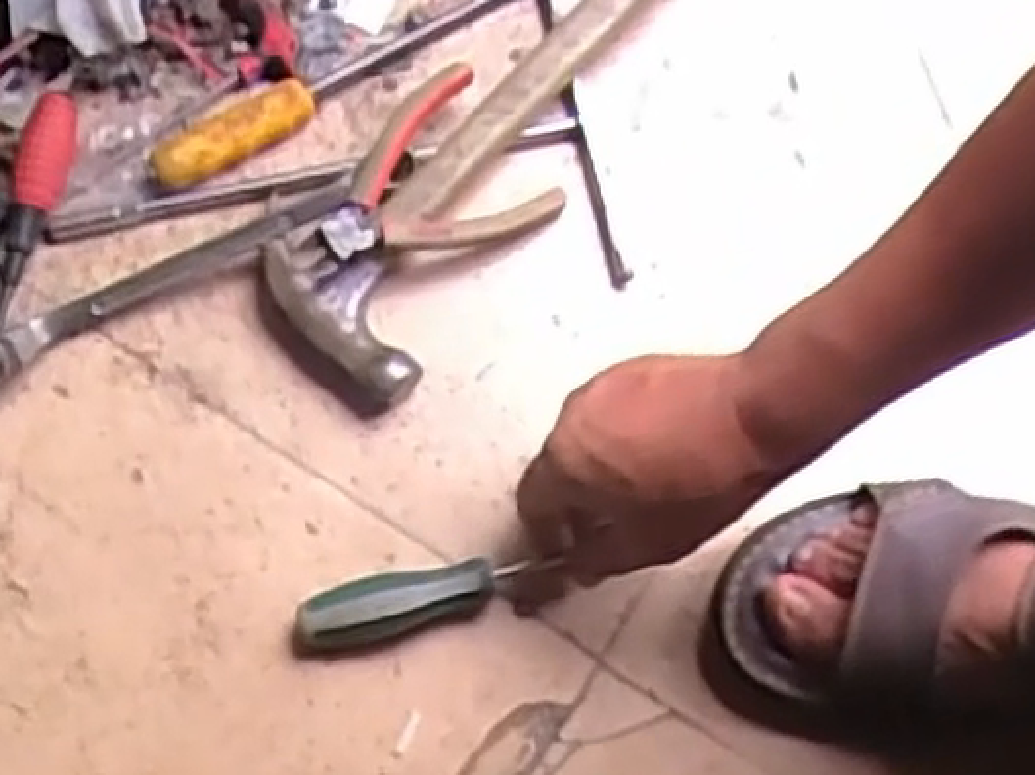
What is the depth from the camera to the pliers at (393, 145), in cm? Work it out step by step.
Edges: (317, 236), (564, 193)
Real span across the view ≈ 12.9 cm
Span in the image = √((564 - 317)² + (236 - 193)²) = 251 px
Focal length ≈ 1370 px
Depth = focal length × real span / span in the image = 1370 × 12.9 / 251 = 70.4 cm
